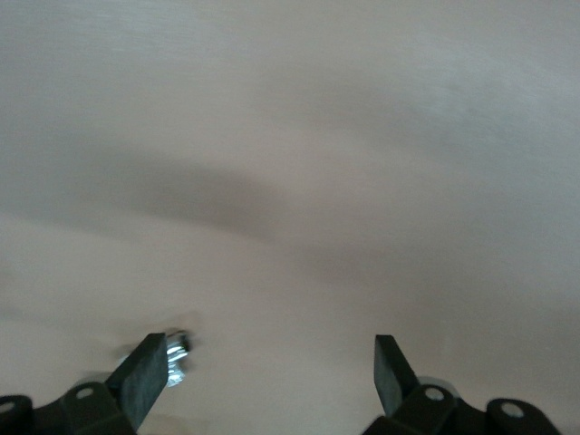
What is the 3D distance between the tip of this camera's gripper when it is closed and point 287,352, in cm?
14.1

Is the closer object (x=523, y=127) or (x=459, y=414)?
(x=459, y=414)

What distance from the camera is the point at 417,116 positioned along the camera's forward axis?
214 millimetres

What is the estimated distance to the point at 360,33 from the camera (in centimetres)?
19.4

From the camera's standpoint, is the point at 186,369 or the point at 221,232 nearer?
the point at 221,232

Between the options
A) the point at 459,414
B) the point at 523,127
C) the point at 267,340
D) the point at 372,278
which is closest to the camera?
the point at 459,414

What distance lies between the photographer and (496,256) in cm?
25.8

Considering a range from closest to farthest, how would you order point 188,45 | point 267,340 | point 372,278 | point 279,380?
point 188,45, point 372,278, point 267,340, point 279,380

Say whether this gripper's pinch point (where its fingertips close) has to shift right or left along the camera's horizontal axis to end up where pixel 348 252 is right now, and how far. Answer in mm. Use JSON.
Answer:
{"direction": "right", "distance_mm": 51}

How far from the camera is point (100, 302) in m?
0.271

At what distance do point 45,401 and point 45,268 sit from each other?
0.491 ft

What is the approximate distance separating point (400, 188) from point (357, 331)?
0.126m

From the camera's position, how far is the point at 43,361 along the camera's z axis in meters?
0.297

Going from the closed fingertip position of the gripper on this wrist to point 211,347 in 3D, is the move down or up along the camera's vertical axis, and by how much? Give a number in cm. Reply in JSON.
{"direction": "down", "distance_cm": 4.3}

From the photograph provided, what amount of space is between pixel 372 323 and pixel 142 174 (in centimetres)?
20.6

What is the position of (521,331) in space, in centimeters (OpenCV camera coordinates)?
(19.1, 9.2, 29.1)

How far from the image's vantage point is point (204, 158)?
0.733 ft

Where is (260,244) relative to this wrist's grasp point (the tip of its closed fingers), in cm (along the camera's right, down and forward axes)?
(-1.3, -4.6, 8.7)

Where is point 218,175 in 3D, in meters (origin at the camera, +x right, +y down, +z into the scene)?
(-0.048, -0.030, 0.229)

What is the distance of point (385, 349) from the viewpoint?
0.447 feet

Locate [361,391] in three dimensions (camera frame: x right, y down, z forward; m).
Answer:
(0.062, 0.155, 0.318)

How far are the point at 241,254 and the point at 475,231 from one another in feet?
0.552

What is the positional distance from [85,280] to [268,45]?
212 millimetres

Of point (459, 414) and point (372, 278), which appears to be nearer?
point (459, 414)

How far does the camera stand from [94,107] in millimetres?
209

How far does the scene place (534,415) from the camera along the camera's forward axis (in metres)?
0.095
